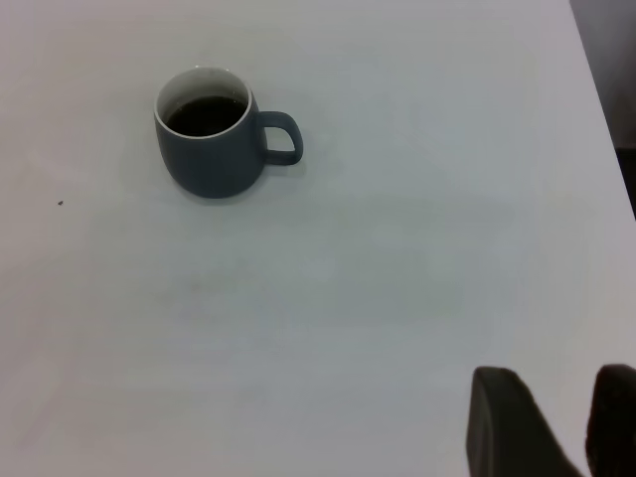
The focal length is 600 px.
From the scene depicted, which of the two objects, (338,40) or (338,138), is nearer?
(338,138)

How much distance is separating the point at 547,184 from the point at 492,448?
1.739 ft

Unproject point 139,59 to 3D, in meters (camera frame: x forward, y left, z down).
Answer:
(0.656, 0.186, -0.199)

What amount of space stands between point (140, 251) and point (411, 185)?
0.844 ft

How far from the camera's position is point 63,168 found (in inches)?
22.86

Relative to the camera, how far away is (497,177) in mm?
580

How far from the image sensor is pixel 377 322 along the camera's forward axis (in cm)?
50.3

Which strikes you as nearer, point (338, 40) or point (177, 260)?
point (177, 260)

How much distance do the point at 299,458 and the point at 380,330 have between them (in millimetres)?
120

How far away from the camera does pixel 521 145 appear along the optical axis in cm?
60.0

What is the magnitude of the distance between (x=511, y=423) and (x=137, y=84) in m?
0.612

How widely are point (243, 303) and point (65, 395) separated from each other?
6.06 inches

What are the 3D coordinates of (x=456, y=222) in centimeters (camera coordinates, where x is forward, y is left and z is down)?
(55.4, -13.2, -2.0)

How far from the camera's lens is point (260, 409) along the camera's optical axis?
1.529 ft

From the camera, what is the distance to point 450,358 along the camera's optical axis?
48.7 cm

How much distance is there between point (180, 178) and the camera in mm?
553

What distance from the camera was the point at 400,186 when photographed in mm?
574

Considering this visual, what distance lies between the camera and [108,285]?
1.703 ft

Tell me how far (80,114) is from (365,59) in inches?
11.92

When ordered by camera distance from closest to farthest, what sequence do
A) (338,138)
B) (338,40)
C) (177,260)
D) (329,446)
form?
(329,446)
(177,260)
(338,138)
(338,40)

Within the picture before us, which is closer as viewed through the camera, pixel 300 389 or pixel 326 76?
pixel 300 389

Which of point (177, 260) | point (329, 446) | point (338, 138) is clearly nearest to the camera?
point (329, 446)

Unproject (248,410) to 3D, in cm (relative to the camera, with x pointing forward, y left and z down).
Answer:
(46.5, 4.9, 12.9)
